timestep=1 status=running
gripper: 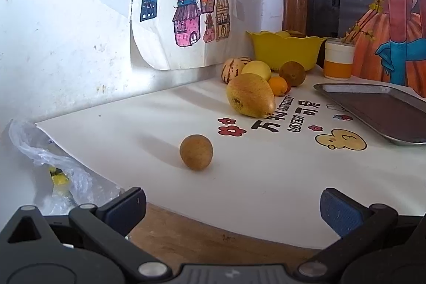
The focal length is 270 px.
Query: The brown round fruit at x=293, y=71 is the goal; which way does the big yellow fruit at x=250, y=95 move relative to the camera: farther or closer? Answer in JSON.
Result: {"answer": "farther"}
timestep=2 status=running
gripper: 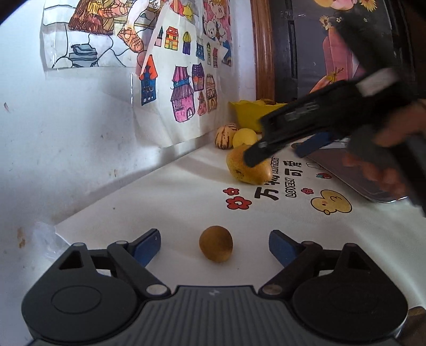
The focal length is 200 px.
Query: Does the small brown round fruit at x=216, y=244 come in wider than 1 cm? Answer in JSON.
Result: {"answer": true}
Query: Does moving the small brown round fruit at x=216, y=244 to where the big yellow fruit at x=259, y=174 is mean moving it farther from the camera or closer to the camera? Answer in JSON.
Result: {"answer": "farther"}
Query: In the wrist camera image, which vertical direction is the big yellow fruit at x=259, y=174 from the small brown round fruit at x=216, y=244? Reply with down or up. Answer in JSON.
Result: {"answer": "up"}
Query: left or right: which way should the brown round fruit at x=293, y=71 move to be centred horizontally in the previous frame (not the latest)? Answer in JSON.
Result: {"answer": "left"}
